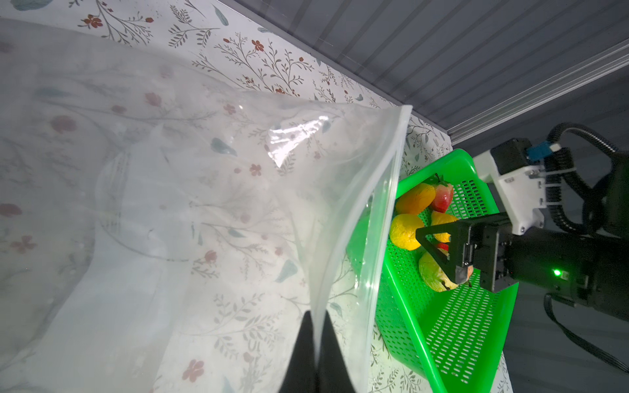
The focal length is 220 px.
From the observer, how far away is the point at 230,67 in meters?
0.301

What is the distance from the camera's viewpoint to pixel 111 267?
0.185 m

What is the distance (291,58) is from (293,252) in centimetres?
30.1

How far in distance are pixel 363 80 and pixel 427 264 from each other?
1.245 feet

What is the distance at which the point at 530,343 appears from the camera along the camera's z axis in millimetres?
518

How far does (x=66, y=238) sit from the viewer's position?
6.90 inches

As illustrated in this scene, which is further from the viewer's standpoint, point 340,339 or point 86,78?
point 340,339

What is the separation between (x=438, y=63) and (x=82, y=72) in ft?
1.933

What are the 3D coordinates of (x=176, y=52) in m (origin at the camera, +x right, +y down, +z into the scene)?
(-0.166, -0.162, 0.265)

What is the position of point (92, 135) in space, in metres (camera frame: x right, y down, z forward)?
(-0.203, -0.052, 0.201)

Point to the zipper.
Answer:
[387,204]

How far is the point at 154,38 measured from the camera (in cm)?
25.4

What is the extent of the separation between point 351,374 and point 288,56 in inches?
16.81

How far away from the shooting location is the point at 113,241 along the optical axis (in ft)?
0.624

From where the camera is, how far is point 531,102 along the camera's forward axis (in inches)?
22.33

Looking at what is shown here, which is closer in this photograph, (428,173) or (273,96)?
(273,96)

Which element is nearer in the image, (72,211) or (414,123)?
(72,211)

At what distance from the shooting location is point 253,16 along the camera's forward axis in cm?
35.8
